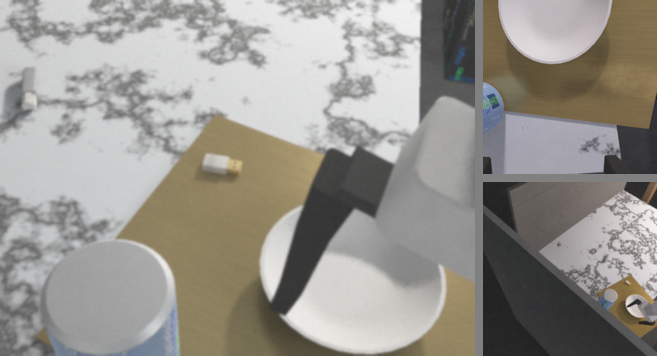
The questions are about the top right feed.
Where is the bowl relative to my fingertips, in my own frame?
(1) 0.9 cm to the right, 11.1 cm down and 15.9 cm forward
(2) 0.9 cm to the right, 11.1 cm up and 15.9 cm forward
2

